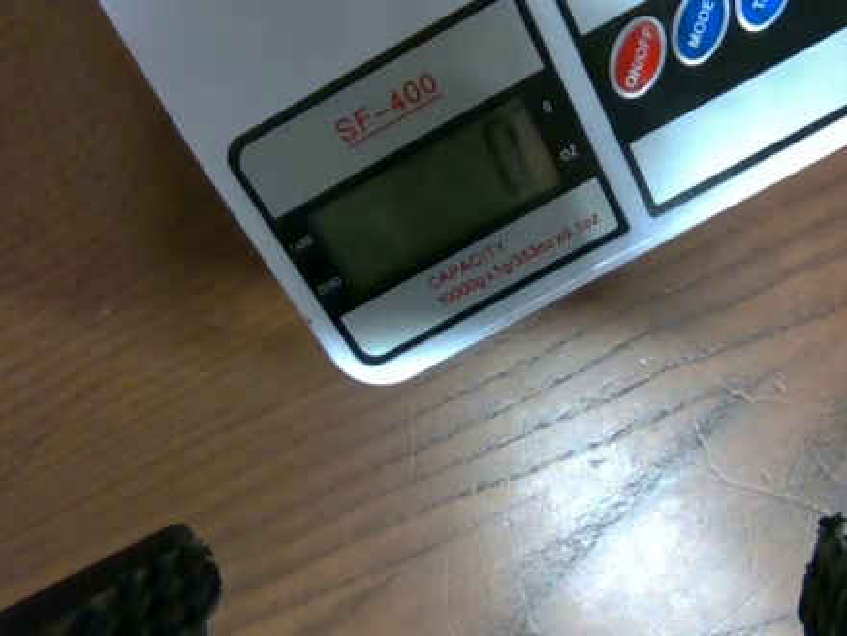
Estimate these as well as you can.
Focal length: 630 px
Quick one: depth of the display at pixel (407, 216)? Tell me briefly.

Its depth is about 13.6 cm.

In the real world, how wide is the display at pixel (407, 216)? Tell me briefly.

It's about 2.1 cm across.

From this vantage point, how far off is the scale at pixel (456, 148)? Tell me briefly.

Approximately 13.2 cm.

The display at pixel (407, 216) — real length? Tell me briefly.

close to 5.2 cm

